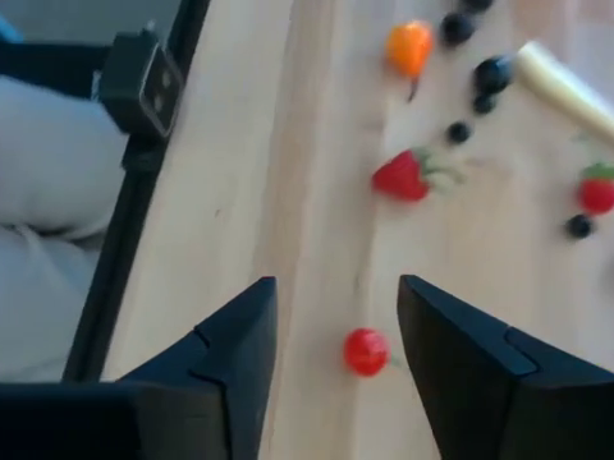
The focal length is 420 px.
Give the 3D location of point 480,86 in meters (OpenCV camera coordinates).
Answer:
(0.120, -0.100, 0.287)

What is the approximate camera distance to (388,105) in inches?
11.31

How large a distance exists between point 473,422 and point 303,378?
16.6 cm

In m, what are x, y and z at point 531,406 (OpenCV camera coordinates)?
(0.031, 0.024, 0.057)

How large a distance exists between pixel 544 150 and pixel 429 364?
25.1 cm

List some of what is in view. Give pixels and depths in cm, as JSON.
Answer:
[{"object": "small red cherry", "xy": [367, 348], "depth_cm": 21.8}]

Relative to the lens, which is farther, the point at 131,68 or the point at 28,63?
the point at 28,63

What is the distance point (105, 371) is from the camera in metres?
0.22

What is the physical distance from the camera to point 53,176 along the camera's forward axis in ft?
1.51

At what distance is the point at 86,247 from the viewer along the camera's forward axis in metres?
0.48

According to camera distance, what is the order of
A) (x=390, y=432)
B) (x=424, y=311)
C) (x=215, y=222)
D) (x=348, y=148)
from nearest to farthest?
1. (x=424, y=311)
2. (x=390, y=432)
3. (x=215, y=222)
4. (x=348, y=148)

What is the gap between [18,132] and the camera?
0.45 metres

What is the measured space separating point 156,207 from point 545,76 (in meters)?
0.28

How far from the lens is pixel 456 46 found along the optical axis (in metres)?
0.31

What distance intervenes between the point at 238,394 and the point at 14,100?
1.754ft

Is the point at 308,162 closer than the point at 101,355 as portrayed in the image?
No

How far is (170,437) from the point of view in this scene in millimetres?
39

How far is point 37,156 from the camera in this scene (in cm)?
45.5
